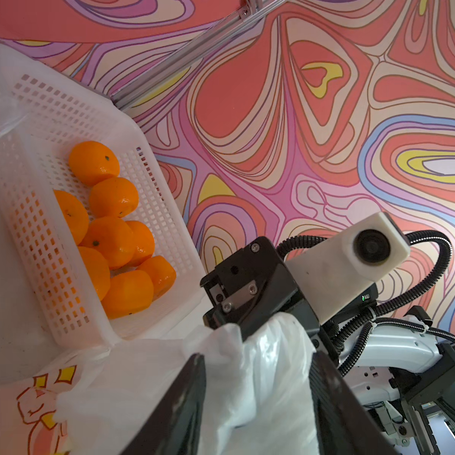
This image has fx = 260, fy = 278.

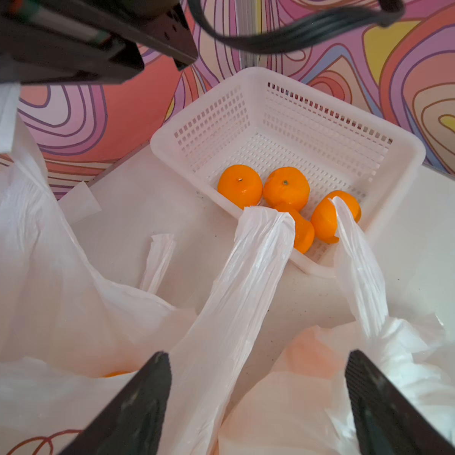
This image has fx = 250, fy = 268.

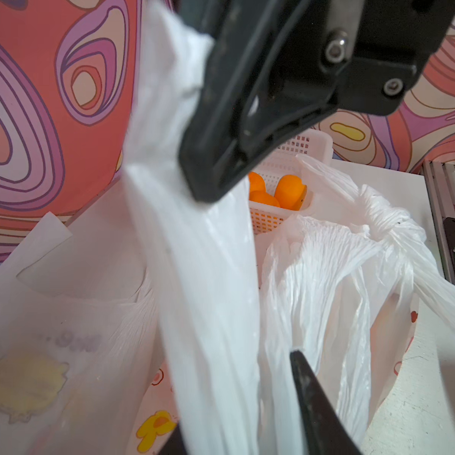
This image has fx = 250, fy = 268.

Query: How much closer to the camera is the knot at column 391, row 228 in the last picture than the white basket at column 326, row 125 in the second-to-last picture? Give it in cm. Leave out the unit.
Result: 22.9
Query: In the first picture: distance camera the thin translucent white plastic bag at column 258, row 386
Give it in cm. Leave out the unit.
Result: 11.3
